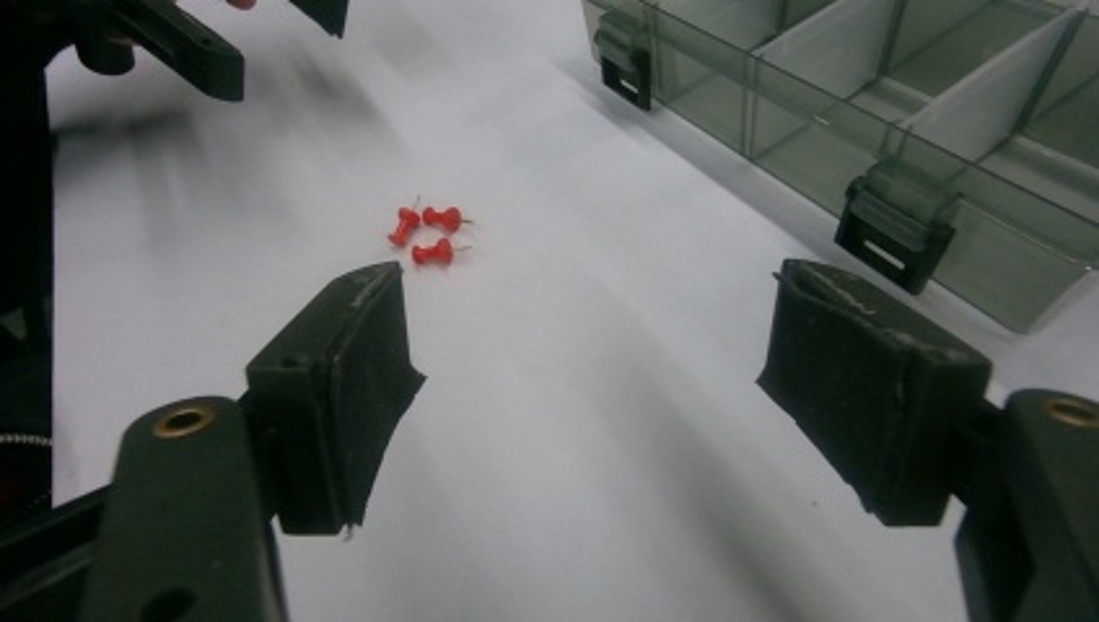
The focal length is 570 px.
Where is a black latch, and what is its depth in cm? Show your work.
Position in the image: (895, 231)
Edges: (848, 188), (945, 253)
Apparent size = sqrt((945 - 848)^2 + (253 - 188)^2) = 117 px
True size ≈ 2.8 cm
Distance = focal length * true size / apparent size = 570 * 2.8 / 117 = 13.6 cm
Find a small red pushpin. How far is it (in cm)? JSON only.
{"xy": [447, 218], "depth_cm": 20.8}
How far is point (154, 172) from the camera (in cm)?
28.7
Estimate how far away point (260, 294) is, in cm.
21.7
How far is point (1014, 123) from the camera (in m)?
0.171
